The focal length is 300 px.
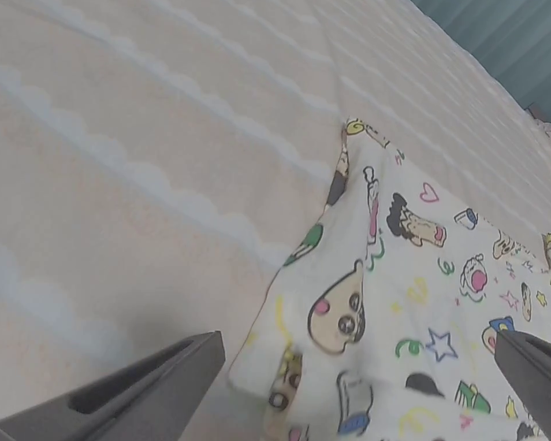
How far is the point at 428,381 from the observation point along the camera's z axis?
15.1 cm

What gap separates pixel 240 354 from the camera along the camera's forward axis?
0.134m

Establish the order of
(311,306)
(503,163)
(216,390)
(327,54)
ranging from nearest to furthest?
(216,390)
(311,306)
(327,54)
(503,163)

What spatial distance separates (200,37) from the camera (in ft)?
0.762

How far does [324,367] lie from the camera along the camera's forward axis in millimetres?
138

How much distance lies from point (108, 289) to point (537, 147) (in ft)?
3.590

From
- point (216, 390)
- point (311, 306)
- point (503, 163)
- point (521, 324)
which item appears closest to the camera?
point (216, 390)

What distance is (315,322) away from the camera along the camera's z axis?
0.146 meters

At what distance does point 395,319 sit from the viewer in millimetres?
170

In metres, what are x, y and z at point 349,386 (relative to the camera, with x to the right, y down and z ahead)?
(0.033, 0.084, 0.137)

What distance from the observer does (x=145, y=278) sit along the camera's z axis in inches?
5.34

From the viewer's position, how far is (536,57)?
0.992 meters

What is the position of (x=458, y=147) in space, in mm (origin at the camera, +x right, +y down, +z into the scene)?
(255, -102, 361)

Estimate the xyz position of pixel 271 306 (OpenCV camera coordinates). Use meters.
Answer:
(-0.003, 0.042, 0.147)

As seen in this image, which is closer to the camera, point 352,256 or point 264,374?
point 264,374

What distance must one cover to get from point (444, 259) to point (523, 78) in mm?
1637

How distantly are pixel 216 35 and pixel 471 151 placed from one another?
0.381 m

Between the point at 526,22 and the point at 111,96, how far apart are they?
5.488 feet

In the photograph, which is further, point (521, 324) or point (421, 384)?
point (521, 324)

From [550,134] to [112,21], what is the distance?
1.620 metres

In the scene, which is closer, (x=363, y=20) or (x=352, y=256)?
(x=352, y=256)

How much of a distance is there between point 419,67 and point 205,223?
50.8 cm

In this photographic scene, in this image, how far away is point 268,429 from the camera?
118 mm
